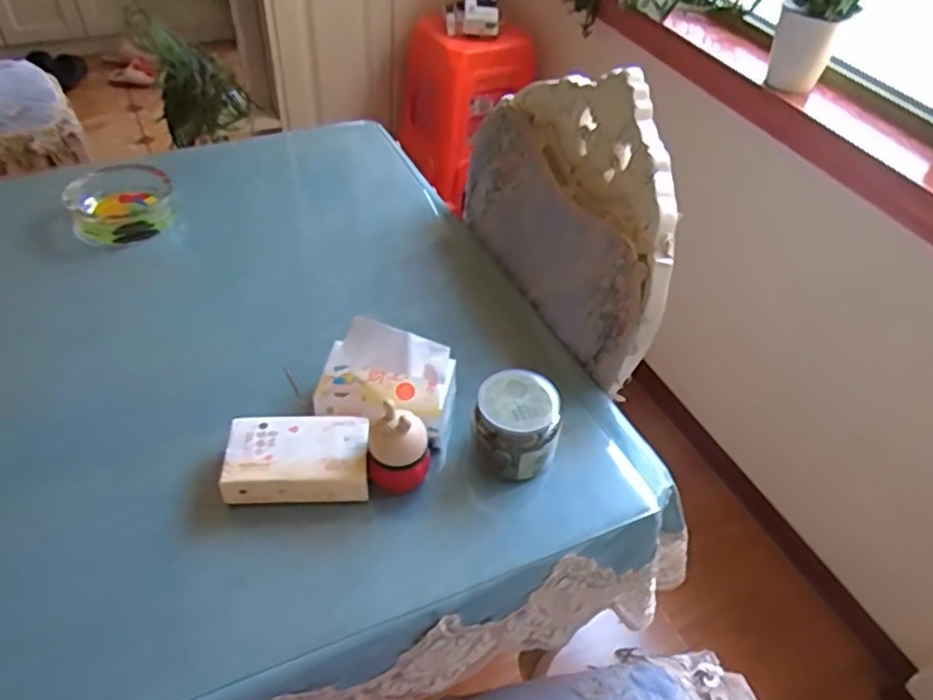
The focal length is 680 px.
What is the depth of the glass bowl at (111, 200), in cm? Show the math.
Edge pixels: (63, 202), (172, 202)
Real size ≈ 17.0 cm
Apparent size = 172 - 63 = 109 px
Distance = focal length · real size / apparent size = 680 · 17.0 / 109 = 106.1 cm
